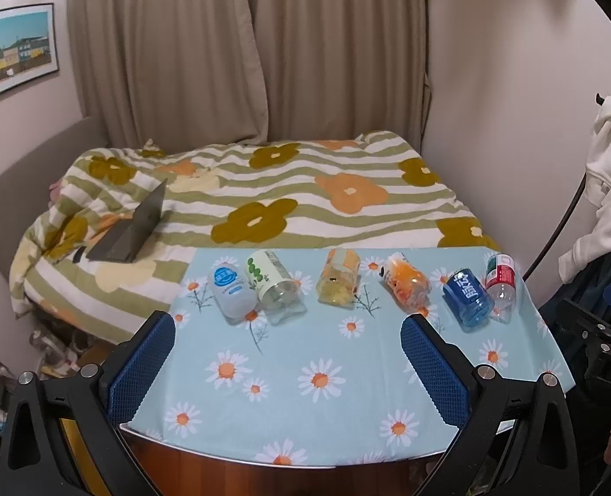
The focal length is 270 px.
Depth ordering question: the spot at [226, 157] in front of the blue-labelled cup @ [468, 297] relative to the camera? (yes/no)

No.

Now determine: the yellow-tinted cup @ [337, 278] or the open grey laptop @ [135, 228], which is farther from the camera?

The open grey laptop.

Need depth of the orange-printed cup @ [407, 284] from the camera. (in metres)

0.398 metres.

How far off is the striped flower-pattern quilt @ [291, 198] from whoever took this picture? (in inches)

37.5 inches.

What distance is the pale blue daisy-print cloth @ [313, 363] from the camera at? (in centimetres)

35.6 centimetres.

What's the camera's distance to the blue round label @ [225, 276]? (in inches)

15.7 inches.

